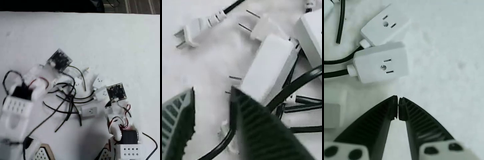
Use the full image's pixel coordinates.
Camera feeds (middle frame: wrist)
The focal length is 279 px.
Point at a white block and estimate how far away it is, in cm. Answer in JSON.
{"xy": [270, 67], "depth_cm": 20.3}
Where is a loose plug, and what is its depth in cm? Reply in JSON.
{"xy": [196, 28], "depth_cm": 23.7}
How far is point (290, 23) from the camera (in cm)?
22.2
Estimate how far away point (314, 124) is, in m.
0.201
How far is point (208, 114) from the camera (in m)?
0.230
